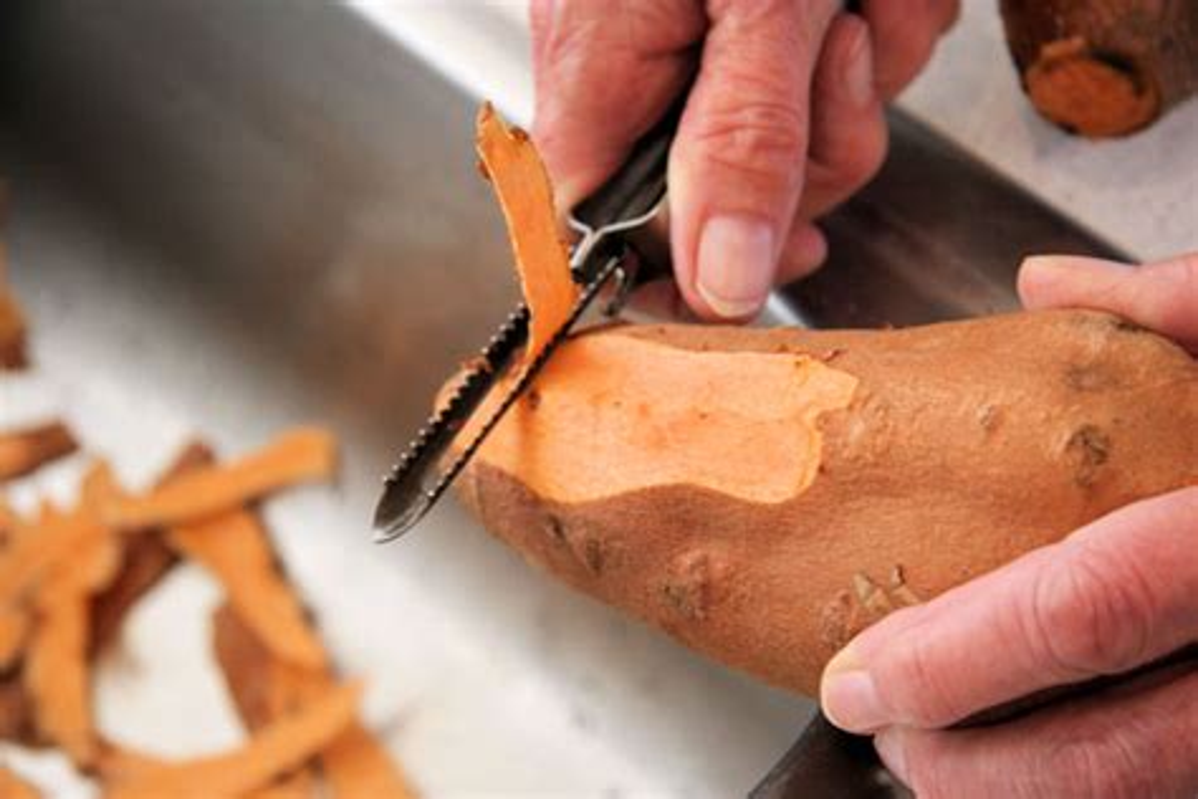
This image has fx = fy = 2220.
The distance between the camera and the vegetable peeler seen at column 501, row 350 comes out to 0.402 m.
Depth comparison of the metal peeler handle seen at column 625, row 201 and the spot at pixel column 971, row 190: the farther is the spot at pixel column 971, row 190.
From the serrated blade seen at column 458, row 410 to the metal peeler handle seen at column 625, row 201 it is 0.058 m.
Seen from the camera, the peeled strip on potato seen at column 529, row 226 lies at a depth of 0.377 m.
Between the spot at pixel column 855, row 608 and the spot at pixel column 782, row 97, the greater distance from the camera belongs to the spot at pixel column 782, row 97.
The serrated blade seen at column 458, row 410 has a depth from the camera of 0.397 m.
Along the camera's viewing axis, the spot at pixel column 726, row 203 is 0.419 m out.
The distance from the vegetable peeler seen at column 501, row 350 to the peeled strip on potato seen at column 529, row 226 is 0.033 m.
